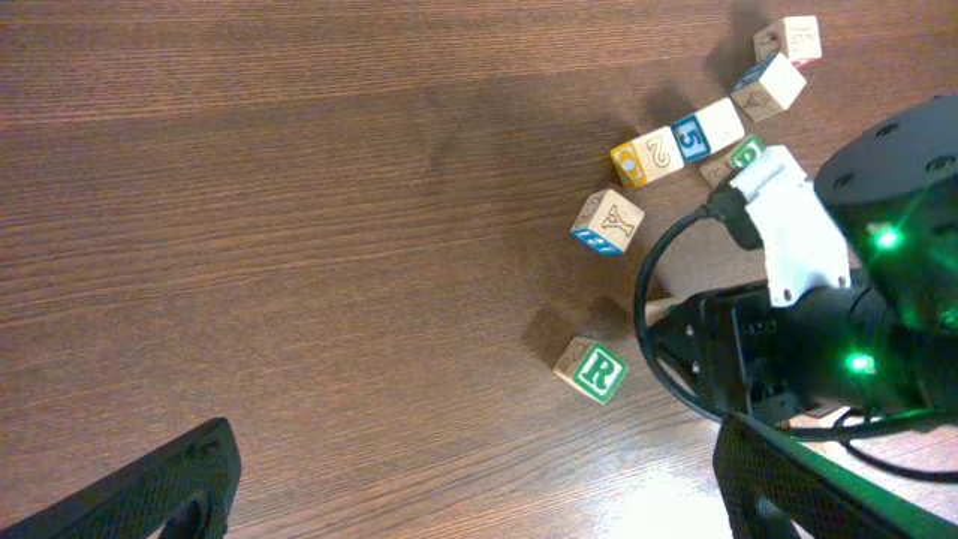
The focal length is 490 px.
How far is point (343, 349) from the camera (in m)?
0.302
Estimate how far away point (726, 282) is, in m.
0.364
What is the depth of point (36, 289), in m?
0.267
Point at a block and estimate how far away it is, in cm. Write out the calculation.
Location: (606, 223)
Edges: (584, 206), (631, 238)
Size in pixels = √((631 - 584)² + (238 - 206)²) = 57 px
True size ≈ 3.7 cm
Distance from the camera = focal length × true size / size in pixels = 490 × 3.7 / 57 = 31.8 cm
